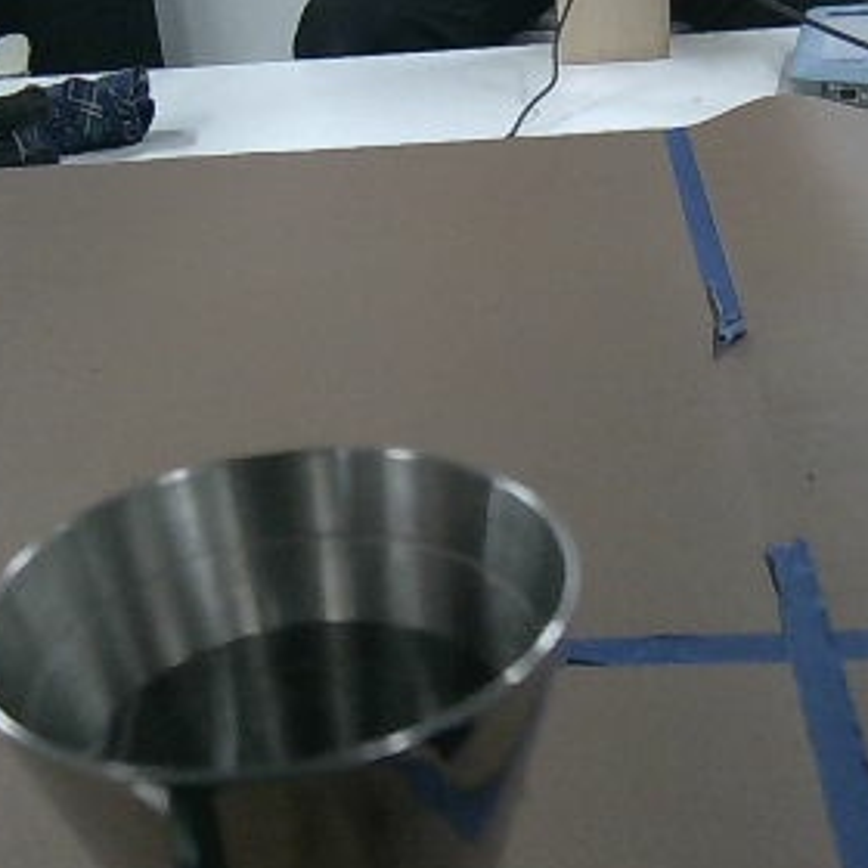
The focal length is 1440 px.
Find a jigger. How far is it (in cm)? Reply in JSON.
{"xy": [268, 674], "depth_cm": 13.6}
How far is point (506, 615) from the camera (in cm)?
12.7
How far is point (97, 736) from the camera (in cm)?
12.5
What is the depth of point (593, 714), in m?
0.285
